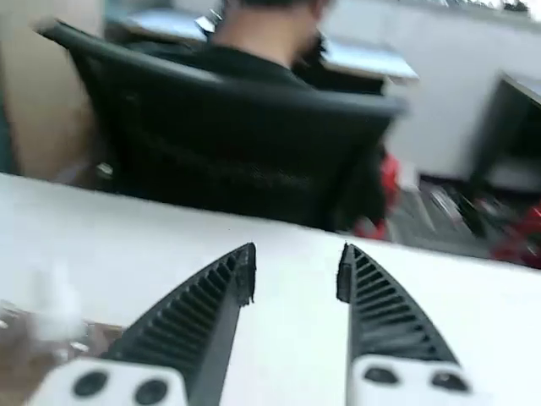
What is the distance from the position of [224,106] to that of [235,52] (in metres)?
0.095

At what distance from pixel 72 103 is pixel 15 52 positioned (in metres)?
0.251

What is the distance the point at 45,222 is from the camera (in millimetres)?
415

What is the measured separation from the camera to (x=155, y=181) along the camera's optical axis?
59.4 cm

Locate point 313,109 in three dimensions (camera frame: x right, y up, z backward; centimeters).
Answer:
(3.7, 10.2, -41.5)

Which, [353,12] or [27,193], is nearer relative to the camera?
[27,193]

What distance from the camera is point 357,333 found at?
0.297 ft

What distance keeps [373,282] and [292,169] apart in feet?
1.403

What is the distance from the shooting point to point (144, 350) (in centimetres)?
8.0

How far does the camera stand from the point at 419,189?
2.015 meters

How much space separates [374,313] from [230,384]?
241mm

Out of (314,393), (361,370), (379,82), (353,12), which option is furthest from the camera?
(353,12)

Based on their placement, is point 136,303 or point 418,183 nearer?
point 136,303

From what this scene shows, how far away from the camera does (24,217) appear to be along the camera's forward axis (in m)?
0.415

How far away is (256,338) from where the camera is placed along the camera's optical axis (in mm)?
338

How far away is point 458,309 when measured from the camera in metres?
0.409

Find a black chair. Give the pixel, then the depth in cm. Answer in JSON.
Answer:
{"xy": [237, 144], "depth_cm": 50.3}

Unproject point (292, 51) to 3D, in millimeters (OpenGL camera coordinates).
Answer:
(18, 212, -533)
